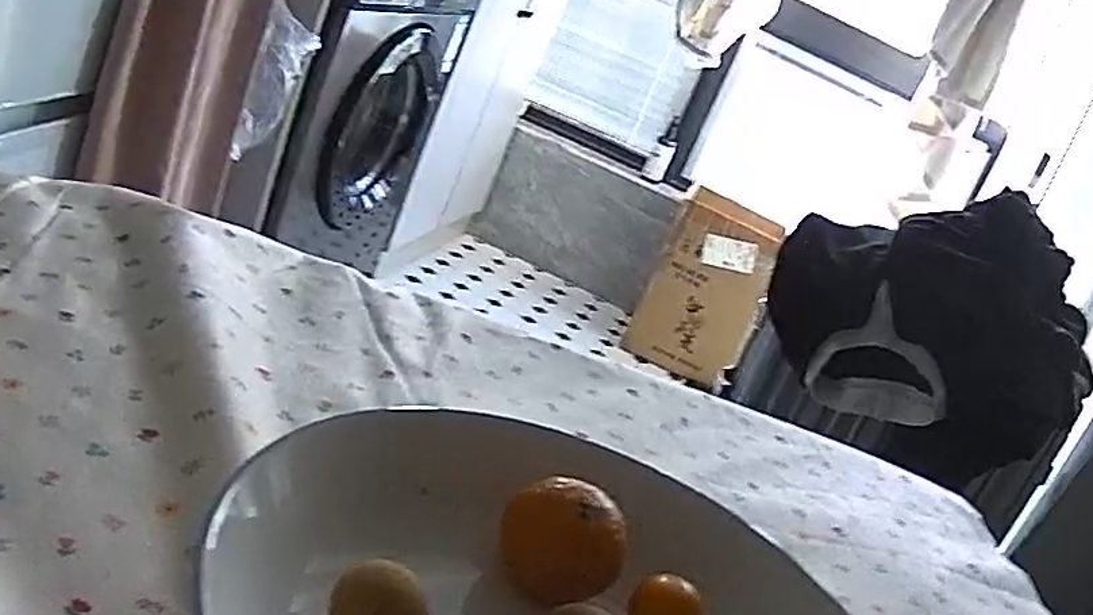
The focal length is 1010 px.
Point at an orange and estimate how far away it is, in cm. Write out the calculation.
Position in the image: (566, 544)
Edge pixels: (502, 550), (625, 528)
Size in the image = √((625 − 502)² + (550 − 528)²) = 125 px
Actual size ≈ 3.8 cm
Depth = focal length × actual size / size in the image = 1010 × 3.8 / 125 = 30.7 cm
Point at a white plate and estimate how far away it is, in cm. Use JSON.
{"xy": [408, 483], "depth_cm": 30.8}
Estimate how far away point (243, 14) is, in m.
1.147
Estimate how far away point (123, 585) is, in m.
0.255
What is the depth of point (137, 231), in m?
0.425
